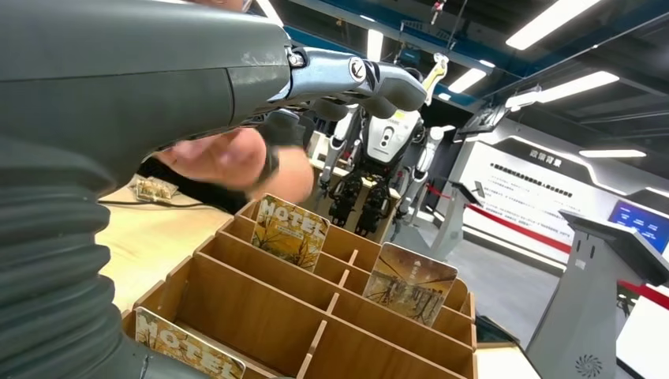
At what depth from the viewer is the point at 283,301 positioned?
23.1 cm

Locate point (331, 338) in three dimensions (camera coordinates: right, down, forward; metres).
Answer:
(-0.003, 0.098, 0.227)

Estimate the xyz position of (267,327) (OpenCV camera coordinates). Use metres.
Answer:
(-0.049, 0.094, 0.237)

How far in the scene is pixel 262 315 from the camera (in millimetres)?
236

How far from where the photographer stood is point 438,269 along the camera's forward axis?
0.245 metres

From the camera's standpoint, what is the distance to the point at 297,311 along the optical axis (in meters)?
0.231

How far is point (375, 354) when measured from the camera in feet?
0.733

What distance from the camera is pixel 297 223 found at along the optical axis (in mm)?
267

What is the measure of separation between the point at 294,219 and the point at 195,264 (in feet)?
0.257

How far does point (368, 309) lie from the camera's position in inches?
9.69

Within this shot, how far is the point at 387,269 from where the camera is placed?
0.252m

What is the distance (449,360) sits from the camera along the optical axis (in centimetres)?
24.0

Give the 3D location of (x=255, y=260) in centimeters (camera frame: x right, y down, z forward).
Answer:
(-6.2, 5.1, 25.9)
